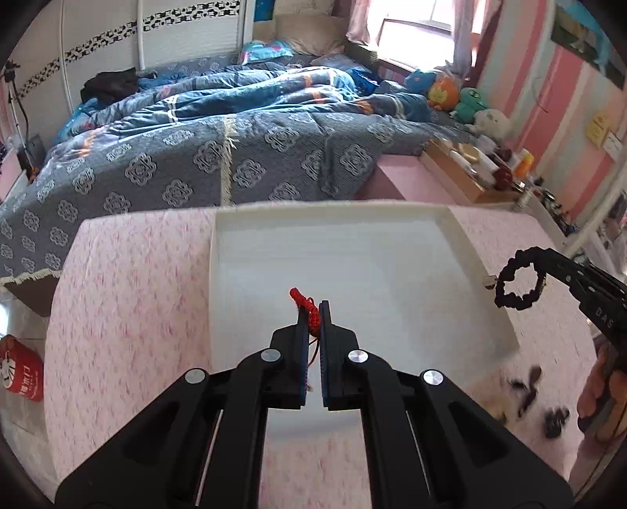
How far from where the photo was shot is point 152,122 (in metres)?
0.803

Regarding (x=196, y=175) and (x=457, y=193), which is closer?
(x=196, y=175)

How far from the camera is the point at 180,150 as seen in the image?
44.9cm

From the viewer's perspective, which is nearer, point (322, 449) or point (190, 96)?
point (322, 449)

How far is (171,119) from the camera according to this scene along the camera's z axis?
32.79 inches

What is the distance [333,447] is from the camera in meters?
0.158

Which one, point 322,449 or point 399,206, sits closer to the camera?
point 322,449

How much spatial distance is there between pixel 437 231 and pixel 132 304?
16.30 inches

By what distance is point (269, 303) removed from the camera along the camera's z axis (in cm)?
23.3

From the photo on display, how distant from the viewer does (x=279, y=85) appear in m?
0.932

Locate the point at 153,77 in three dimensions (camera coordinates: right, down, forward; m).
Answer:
(-1.291, -1.393, 1.257)

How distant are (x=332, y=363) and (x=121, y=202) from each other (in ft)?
2.086

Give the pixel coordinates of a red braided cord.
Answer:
[303, 299]

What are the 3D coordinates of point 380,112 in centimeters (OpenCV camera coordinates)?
(24.2, -49.4, 75.0)

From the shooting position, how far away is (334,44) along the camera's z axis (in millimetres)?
1576

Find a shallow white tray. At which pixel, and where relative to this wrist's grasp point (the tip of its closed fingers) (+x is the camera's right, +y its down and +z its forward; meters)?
(458, 231), offset (0.213, -0.061, 0.178)

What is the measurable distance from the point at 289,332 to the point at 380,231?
24.7 cm

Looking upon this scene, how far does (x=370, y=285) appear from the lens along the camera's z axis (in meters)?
0.263

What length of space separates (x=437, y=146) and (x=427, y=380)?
696 mm
